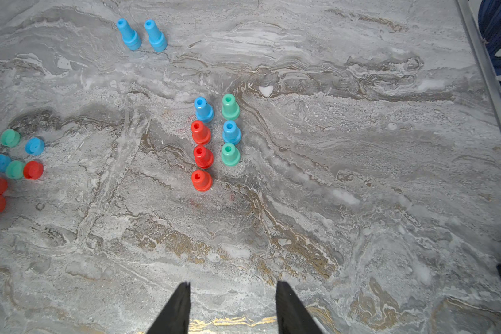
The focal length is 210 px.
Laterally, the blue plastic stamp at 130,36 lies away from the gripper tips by 17.3 centimeters left.
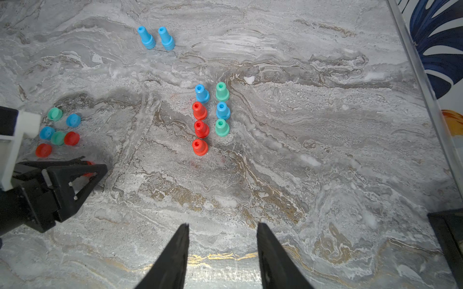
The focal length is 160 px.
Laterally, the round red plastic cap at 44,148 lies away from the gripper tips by 36.1 centimeters left.
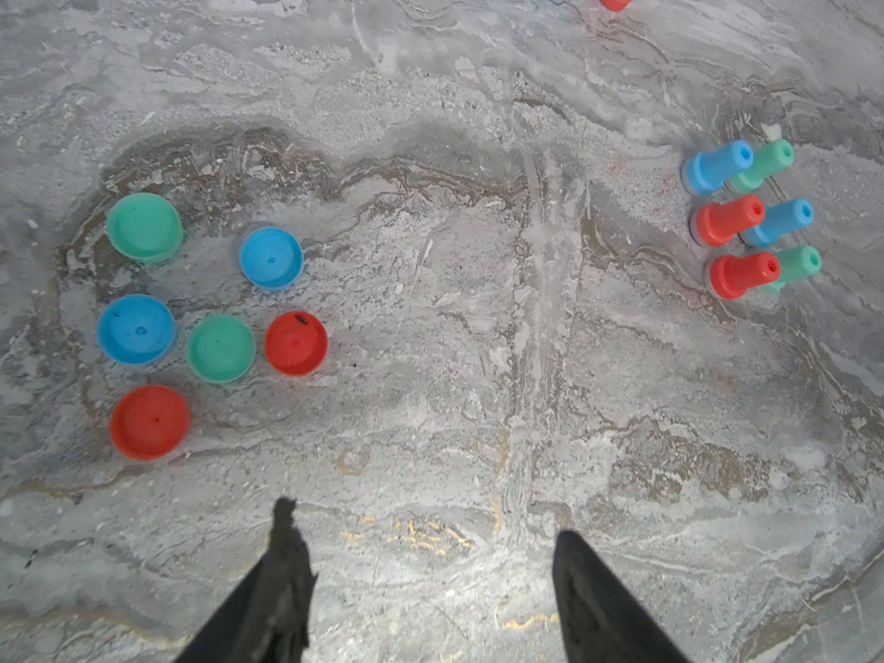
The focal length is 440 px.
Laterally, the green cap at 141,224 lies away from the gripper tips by 12.0 centimeters left.
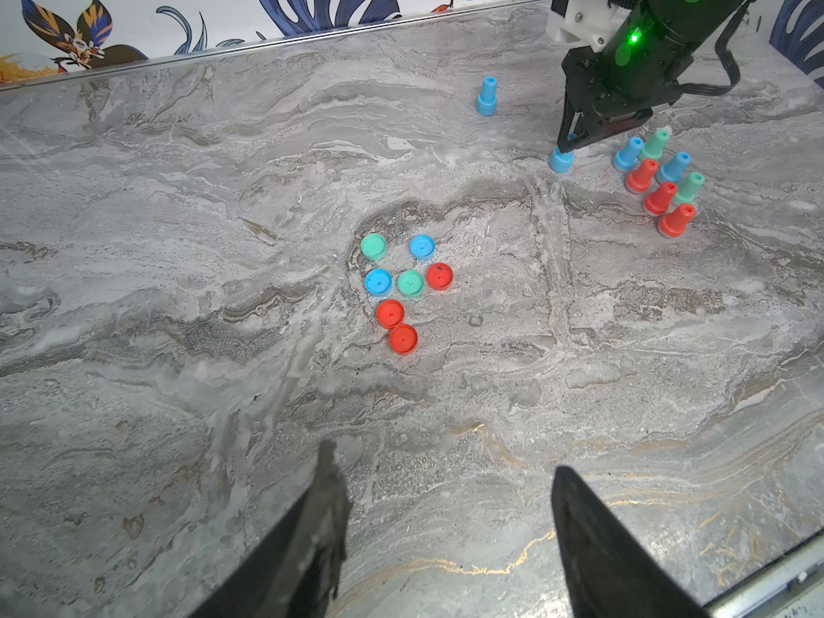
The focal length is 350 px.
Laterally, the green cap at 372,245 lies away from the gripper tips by 7.9 centimeters left.
